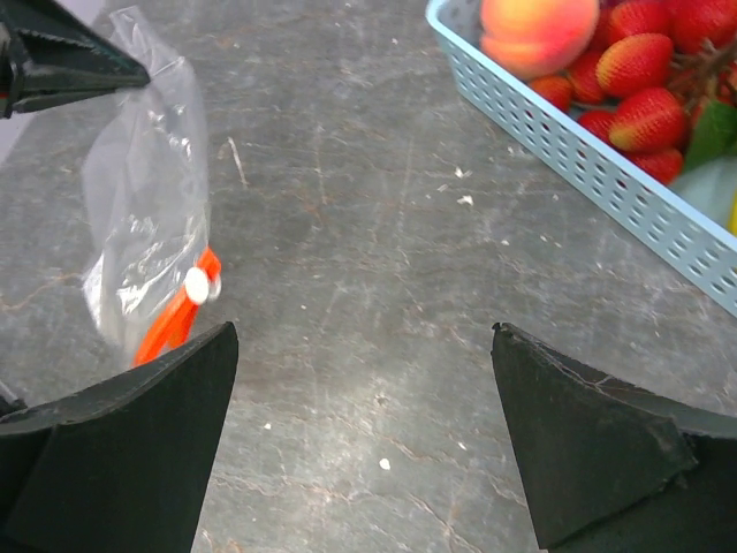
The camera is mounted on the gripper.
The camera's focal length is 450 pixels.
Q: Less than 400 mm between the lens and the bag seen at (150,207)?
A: yes
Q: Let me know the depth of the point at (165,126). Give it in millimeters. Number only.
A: 280
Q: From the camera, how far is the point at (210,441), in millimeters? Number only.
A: 124
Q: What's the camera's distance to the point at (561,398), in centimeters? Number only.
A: 10
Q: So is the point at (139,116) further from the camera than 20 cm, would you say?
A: yes
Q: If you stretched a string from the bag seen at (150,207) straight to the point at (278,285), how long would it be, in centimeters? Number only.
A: 14
